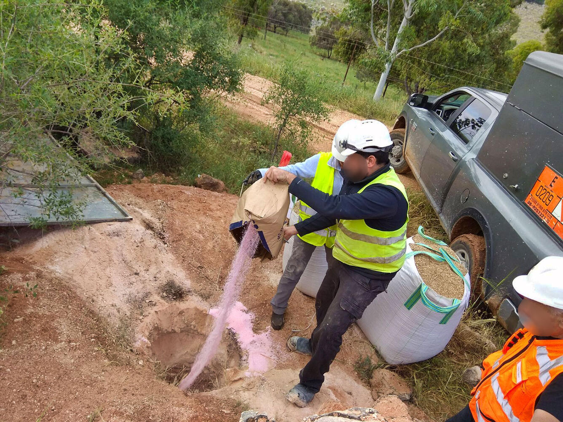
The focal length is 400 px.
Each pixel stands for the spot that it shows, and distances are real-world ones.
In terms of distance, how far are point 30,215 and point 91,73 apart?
1342 millimetres

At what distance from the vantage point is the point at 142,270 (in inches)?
148

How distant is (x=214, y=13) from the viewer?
18.5 ft

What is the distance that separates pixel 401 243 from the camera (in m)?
2.67

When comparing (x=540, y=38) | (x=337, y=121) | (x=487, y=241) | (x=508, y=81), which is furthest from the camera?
(x=540, y=38)

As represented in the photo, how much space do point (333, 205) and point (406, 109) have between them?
5.05 metres

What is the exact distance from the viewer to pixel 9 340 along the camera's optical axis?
2.59 metres

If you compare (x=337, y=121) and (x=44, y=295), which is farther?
(x=337, y=121)

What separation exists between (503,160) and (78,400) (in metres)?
4.08

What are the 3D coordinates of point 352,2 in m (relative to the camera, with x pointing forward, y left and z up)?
(14.28, -2.52, 7.42)

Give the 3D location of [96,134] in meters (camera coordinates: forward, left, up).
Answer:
(3.47, 1.60, 0.66)

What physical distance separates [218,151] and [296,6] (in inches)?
1268

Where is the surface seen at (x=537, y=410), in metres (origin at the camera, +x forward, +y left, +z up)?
(1.50, -0.96, -0.75)

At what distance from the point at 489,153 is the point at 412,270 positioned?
192 centimetres

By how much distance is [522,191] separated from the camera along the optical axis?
3.65 m

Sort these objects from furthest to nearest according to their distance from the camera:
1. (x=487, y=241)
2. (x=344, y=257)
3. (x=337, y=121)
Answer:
1. (x=337, y=121)
2. (x=487, y=241)
3. (x=344, y=257)

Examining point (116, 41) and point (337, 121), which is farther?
point (337, 121)

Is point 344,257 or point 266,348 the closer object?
point 344,257

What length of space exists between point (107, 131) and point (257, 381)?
2.22 meters

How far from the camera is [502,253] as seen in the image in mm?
3607

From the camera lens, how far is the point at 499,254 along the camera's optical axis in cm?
365

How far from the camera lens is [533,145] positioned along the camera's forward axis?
361 cm

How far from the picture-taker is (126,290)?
3516 millimetres
